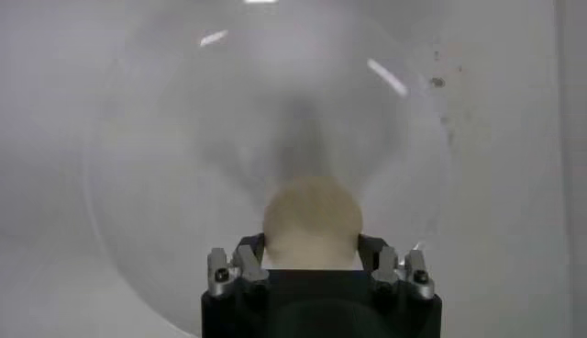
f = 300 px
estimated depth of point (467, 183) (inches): 12
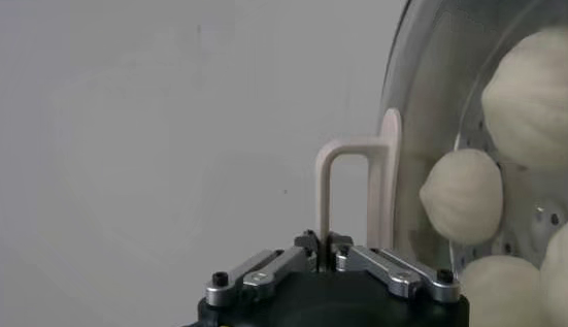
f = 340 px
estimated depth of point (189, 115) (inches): 20
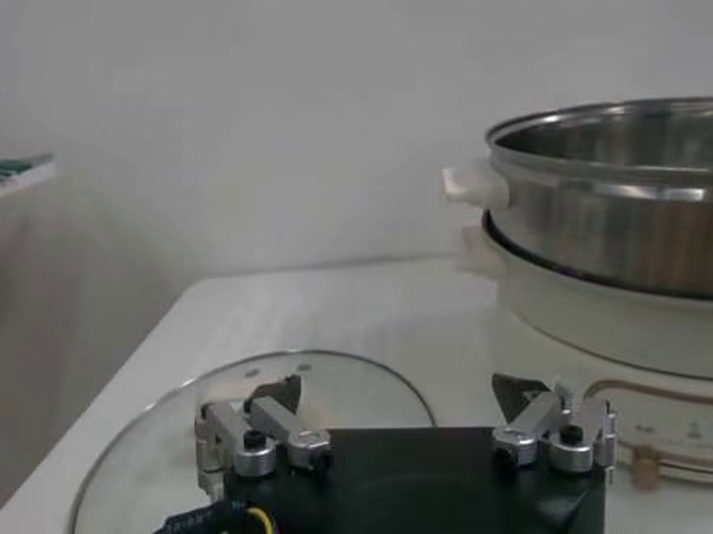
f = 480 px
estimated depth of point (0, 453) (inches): 36
